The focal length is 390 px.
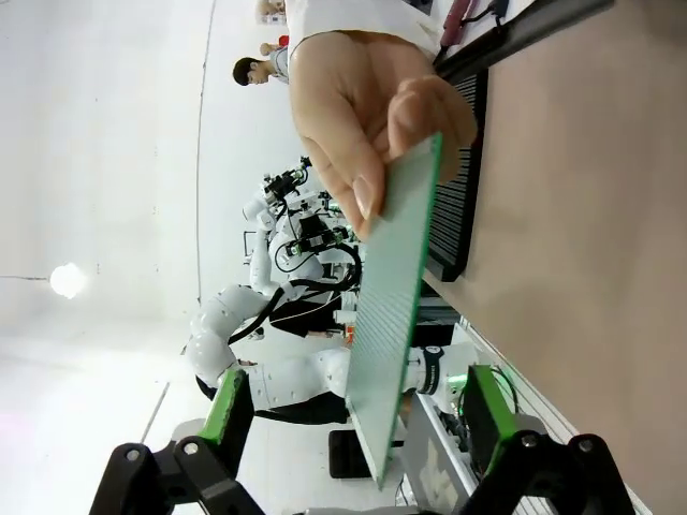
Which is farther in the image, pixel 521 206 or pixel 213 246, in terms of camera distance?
pixel 213 246

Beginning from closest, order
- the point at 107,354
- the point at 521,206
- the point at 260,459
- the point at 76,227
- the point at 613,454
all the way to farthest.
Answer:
1. the point at 613,454
2. the point at 521,206
3. the point at 260,459
4. the point at 107,354
5. the point at 76,227

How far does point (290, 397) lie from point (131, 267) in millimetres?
4630

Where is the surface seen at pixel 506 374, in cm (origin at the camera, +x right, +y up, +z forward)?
(36.8, -25.3, 81.0)

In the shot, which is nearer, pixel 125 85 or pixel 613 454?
pixel 613 454

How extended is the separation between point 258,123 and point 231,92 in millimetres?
536

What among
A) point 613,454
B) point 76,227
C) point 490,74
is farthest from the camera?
point 76,227

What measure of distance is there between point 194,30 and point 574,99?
5032mm

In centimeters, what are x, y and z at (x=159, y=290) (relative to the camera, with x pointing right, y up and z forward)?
(-250.4, -34.7, 478.8)

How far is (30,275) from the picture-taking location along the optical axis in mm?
4231

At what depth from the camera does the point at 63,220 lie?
13.792ft

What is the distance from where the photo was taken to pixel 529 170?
0.52 metres

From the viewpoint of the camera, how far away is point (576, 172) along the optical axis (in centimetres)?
41.8

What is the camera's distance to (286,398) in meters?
0.87

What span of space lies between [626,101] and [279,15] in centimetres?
503.1

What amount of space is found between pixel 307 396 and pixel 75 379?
389.3 cm

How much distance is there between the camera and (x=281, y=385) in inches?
34.17

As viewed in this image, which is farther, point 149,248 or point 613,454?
point 149,248

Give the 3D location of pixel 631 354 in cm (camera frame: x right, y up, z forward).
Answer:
(30.1, -9.5, 32.0)

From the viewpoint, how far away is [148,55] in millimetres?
3943

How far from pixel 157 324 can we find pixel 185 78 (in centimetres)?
321.3

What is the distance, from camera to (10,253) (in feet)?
13.32

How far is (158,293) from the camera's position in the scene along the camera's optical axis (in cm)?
479.4
